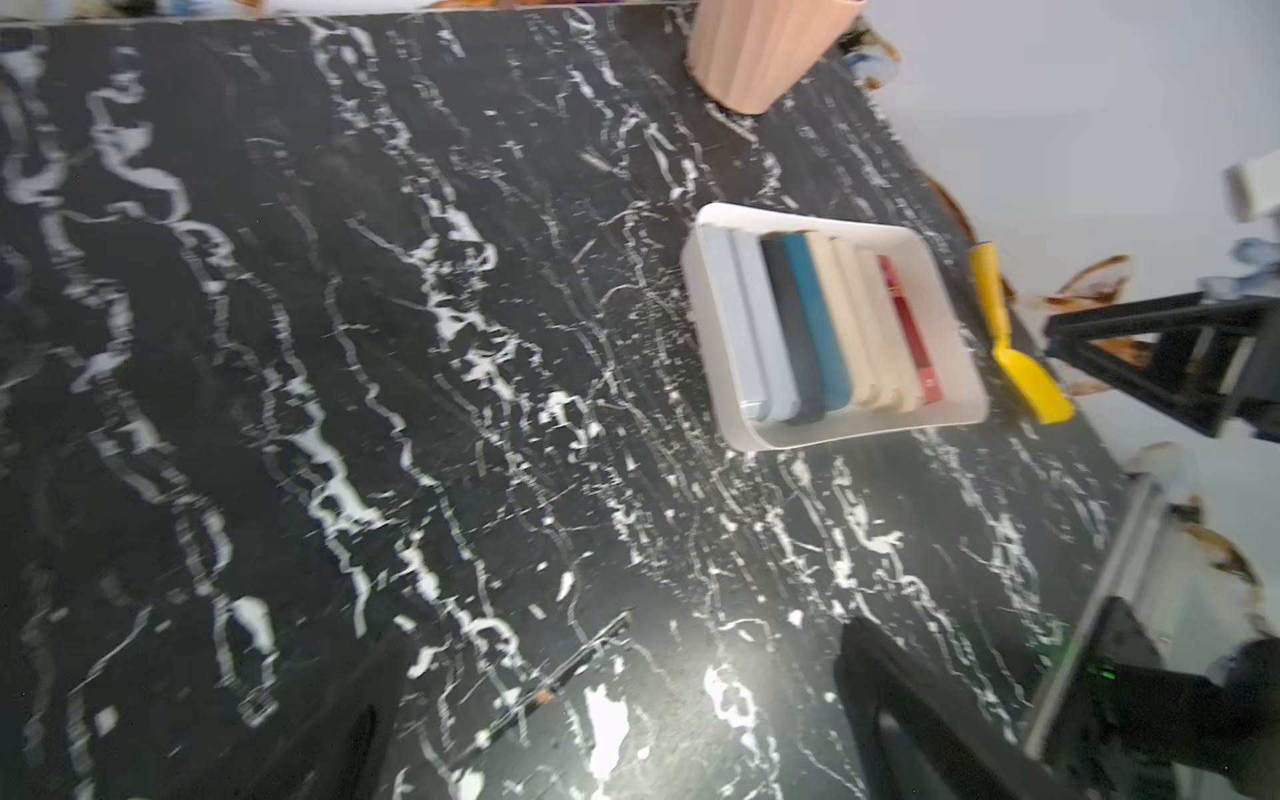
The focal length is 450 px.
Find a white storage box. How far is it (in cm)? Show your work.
Position in the image: (962, 407)
Edges: (819, 218), (849, 437)
Size in the image = sqrt((849 - 819)^2 + (437 - 218)^2) = 221 px
Actual size: about 18.2 cm
Distance = focal length * actual size / size in the image = 450 * 18.2 / 221 = 37.1 cm
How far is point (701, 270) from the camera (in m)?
0.335
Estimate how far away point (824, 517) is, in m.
0.345
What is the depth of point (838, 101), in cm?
54.9
